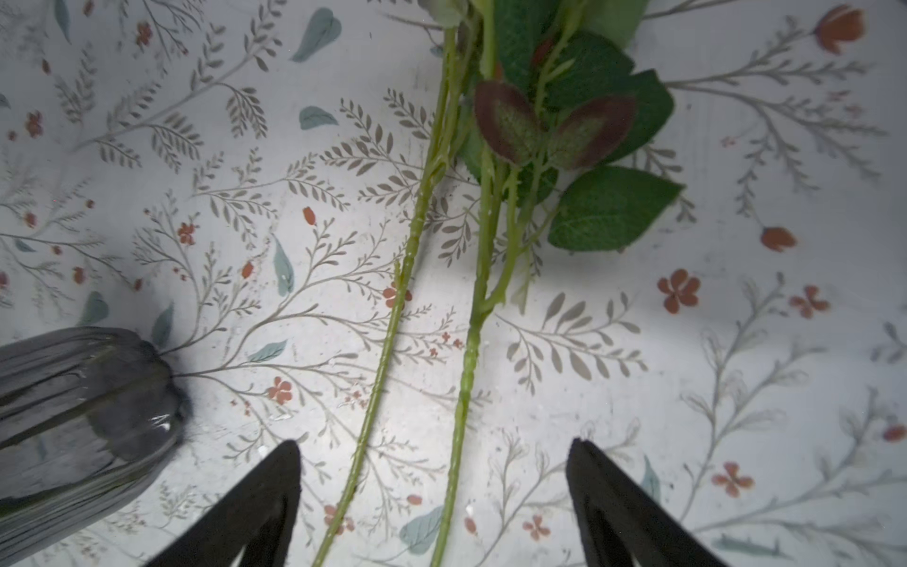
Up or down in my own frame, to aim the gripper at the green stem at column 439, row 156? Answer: Up
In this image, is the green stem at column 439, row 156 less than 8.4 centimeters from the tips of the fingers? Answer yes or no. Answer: No
